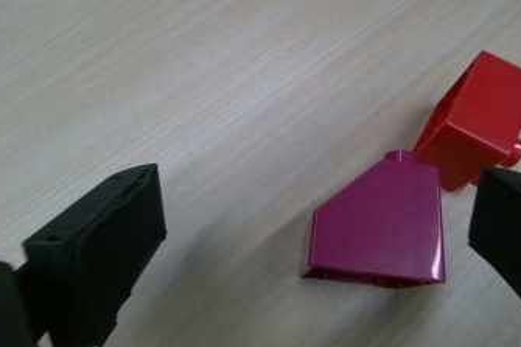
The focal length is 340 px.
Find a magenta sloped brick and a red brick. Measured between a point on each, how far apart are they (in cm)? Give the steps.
Magenta sloped brick: pixel (380, 223), depth ~ 8.3 cm
Red brick: pixel (479, 122), depth ~ 9.3 cm
Gap in the image plane ~ 4.0 cm
Depth gap = 9.3 - 8.3 = 1.0 cm
Total distance = sqrt(gap in the image plane**2 + depth gap**2) = sqrt(4.0**2 + 1.0**2) = 4.1 cm
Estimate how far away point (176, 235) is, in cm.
11.0
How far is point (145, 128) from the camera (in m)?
0.125
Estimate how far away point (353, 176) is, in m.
0.120
